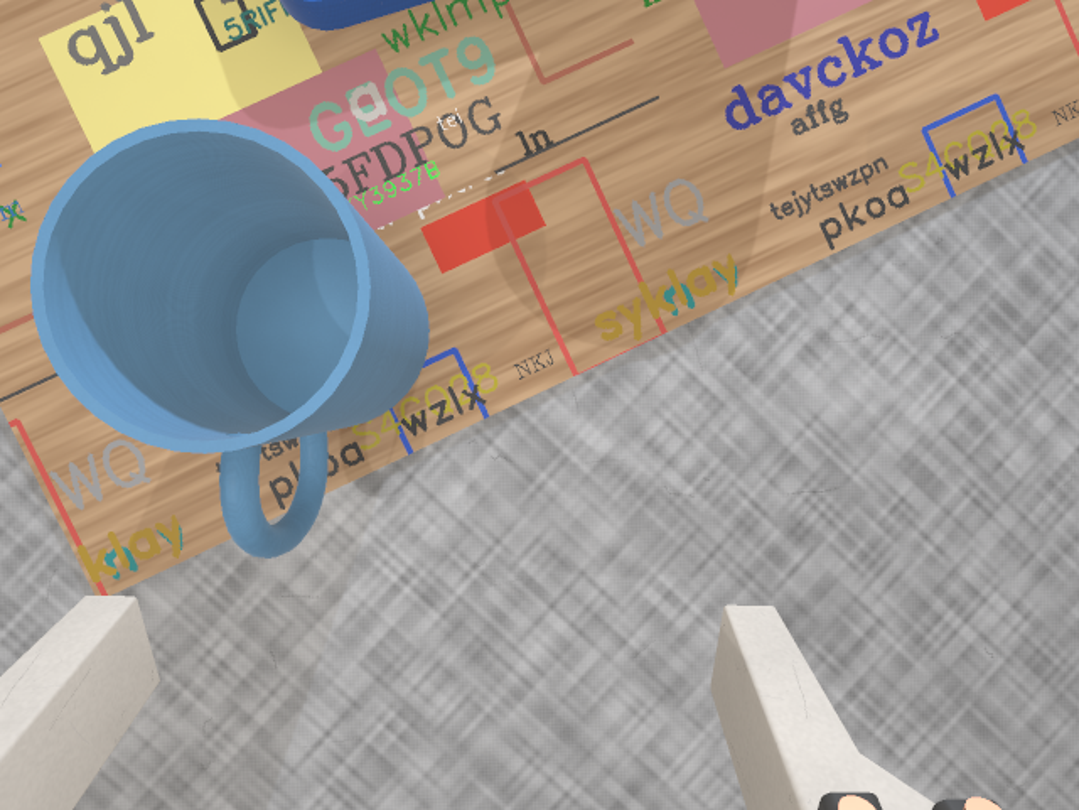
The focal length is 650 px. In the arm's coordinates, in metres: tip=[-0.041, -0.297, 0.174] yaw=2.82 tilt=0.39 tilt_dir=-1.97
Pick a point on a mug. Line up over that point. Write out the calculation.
Mug: at (225, 307)
Going straight down, the gripper lands at: (479, 499)
Offset right in the picture ≈ -0.098 m
Offset up in the picture ≈ 0.077 m
Picture right, in the arm's axes = (cos(yaw), sin(yaw)) = (cos(2.82), sin(2.82)) = (-0.949, 0.316)
Picture up, in the arm's axes = (-sin(yaw), cos(yaw)) = (-0.316, -0.949)
Move = offset right × picture right + offset up × picture up = -0.098 × (-0.949, 0.316) + 0.077 × (-0.316, -0.949) = (0.069, -0.104) m
Target = tip + move = (-0.041, -0.297) + (0.069, -0.104) = (0.028, -0.401) m
Length of the move = √(0.069² + (-0.104)²) = 0.125 m
Lined up to begin with (within 0.02 m)? 0.125 ≥ 0.02, so no
